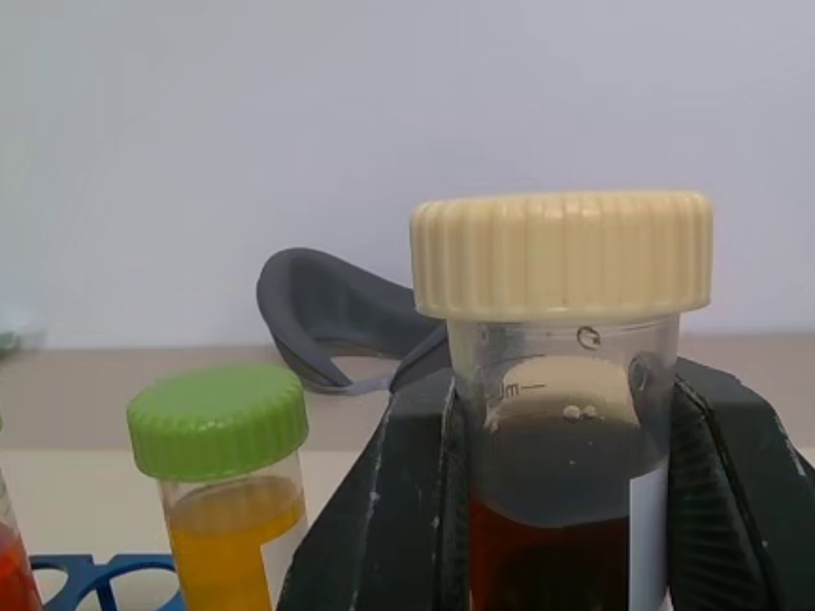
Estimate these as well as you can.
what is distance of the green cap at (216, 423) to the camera 149 millimetres
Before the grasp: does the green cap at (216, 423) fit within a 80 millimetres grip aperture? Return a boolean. True
